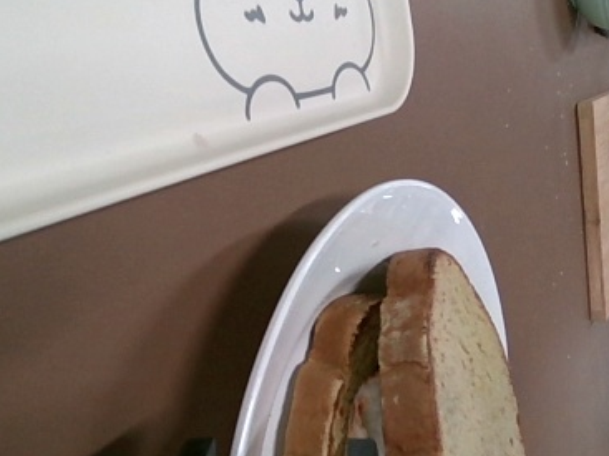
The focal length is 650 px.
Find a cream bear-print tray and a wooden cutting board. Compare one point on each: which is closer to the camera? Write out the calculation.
Cream bear-print tray: at (55, 25), depth ≈ 15.3 cm
Wooden cutting board: at (604, 141), depth ≈ 70.1 cm
Depths: 15.3 < 70.1
Answer: cream bear-print tray
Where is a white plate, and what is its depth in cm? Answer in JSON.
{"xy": [402, 216], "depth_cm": 24.6}
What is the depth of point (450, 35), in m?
0.370
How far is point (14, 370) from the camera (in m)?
0.144
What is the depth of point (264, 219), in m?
0.221
